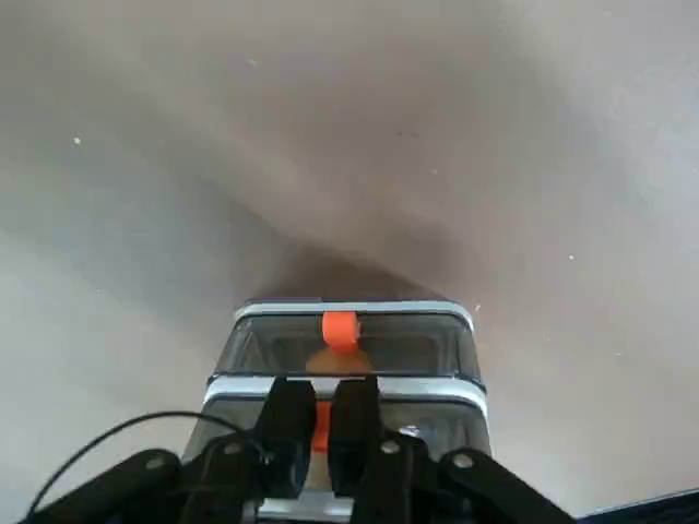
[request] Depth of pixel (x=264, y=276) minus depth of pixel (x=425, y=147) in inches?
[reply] 2.0 inches
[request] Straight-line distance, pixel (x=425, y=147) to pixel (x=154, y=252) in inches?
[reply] 5.7 inches
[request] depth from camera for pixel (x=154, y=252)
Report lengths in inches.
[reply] 8.6 inches
